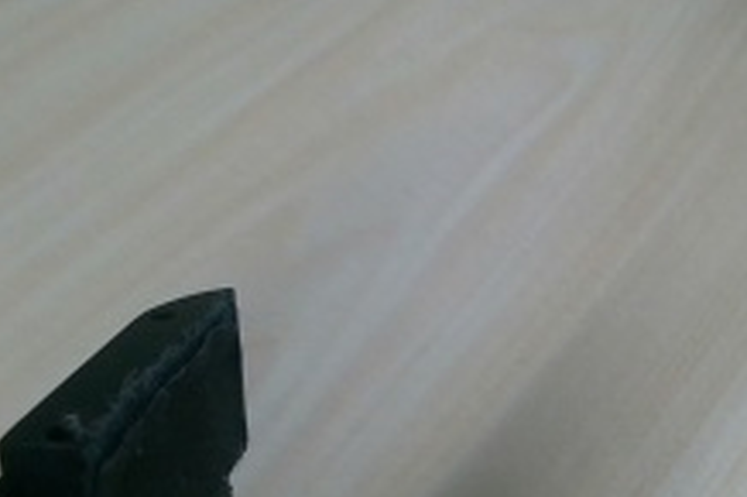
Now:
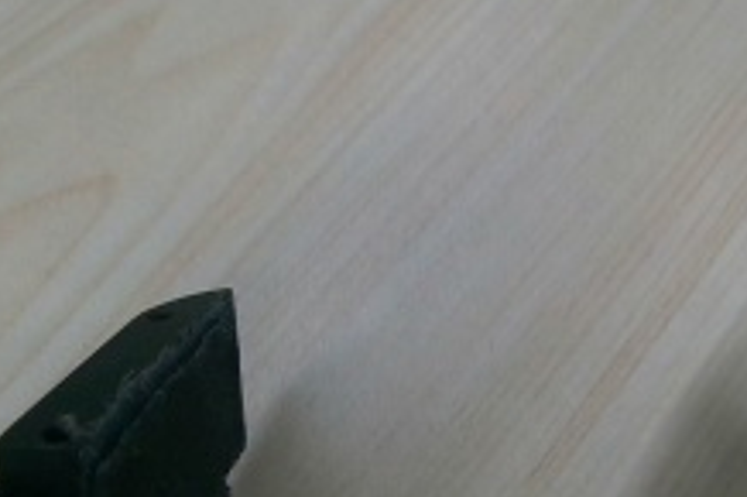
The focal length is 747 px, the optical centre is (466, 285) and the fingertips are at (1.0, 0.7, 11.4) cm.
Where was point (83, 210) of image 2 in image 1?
[257, 364]
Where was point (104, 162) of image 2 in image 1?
[270, 326]
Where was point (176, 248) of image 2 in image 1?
[327, 395]
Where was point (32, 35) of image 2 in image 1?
[208, 218]
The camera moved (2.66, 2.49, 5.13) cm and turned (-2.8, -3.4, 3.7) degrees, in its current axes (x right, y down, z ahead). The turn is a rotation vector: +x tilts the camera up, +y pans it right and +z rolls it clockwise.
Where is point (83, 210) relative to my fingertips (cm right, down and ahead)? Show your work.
In image 1: (257, 364)
Lens distortion: small
With the camera's turn undone = (257, 364) rotated by (2.8, 3.4, -3.7) degrees = (309, 338)
Shift in x = 309 - 83 = 226 px
Pixels from centre = 309 - 466 = -157 px
Depth = (focal length * move right - pixels from centre * move ahead) / shift = (747 * 2.66 - (-157) * 5.13) / 226 = (1987.02 - (-805.41)) / 226 = 2792.43 / 226 = 12.4 cm
Right of the camera = (x - centre x) * depth / focal length = (83 - 466) * 12.4 / 747 = -6.4 cm
Down from the camera = (y - centre y) * depth / focal length = (210 - 285) * 12.4 / 747 = -1.2 cm
From the fingertips = (right, down, depth) - fingertips = (-6.4, -1.2, 12.4) - (1.0, 0.7, 11.4) = (-7.4, -1.9, 1.0) cm
Between the fingers? no
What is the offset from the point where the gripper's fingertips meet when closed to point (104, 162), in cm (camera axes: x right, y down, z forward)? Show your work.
In image 1: (270, 326)
Lens distortion: small
With the camera's turn undone = (270, 326) rotated by (2.8, 3.4, -3.7) degrees = (319, 300)
Shift in x = 319 - 104 = 215 px
Pixels from centre = 319 - 466 = -147 px
Depth = (focal length * move right - pixels from centre * move ahead) / shift = (747 * 2.66 - (-147) * 5.13) / 215 = (1987.02 - (-754.11)) / 215 = 2741.13 / 215 = 12.7 cm
Right of the camera = (x - centre x) * depth / focal length = (104 - 466) * 12.7 / 747 = -6.2 cm
Down from the camera = (y - centre y) * depth / focal length = (162 - 285) * 12.7 / 747 = -2.1 cm
From the fingertips = (right, down, depth) - fingertips = (-6.2, -2.1, 12.7) - (1.0, 0.7, 11.4) = (-7.2, -2.8, 1.3) cm
Between the fingers? no
